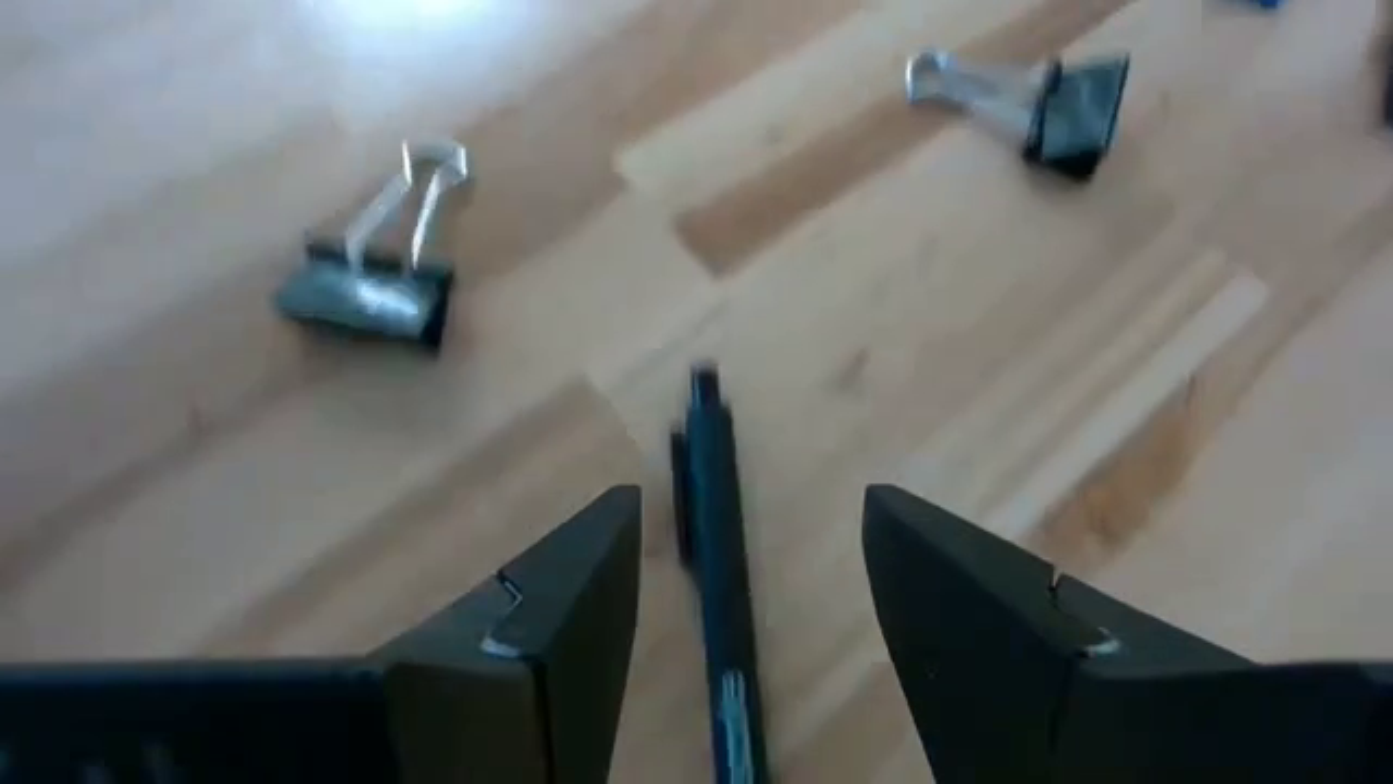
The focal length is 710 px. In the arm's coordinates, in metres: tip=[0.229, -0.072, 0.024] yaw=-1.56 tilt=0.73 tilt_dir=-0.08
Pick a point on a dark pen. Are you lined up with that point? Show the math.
Dark pen: at (708, 554)
Spot straight below the gripper: (730, 565)
Gap right in the image ≈ -0.005 m
Gap up in the image ≈ 0.002 m
Image right, in the arm's axes = (cos(yaw), sin(yaw)) = (cos(-1.56), sin(-1.56)) = (0.011, -1.000)
Image up, in the arm's axes = (-sin(yaw), cos(yaw)) = (1.000, 0.011)
Move = gap right · image right + gap up · image up = -0.005 · (0.011, -1.000) + 0.002 · (1.000, 0.011) = (0.002, 0.005) m
Target = tip + move = (0.229, -0.072) + (0.002, 0.005) = (0.231, -0.067) m
Distance to move = √(0.002² + 0.005²) = 0.005 m
Lined up (within 0.02 m)? 0.005 < 0.02, so yes
